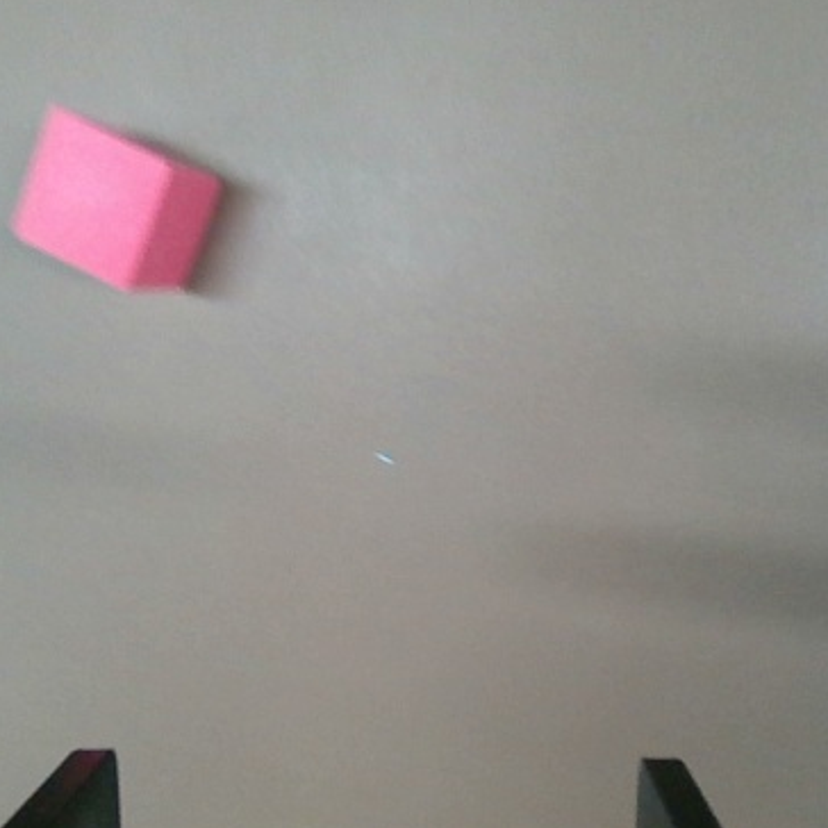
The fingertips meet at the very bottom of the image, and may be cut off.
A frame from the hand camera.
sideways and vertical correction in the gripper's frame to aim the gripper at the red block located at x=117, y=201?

left 13.0 cm; up 16.0 cm

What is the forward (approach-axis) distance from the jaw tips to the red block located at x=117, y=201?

23.7 cm

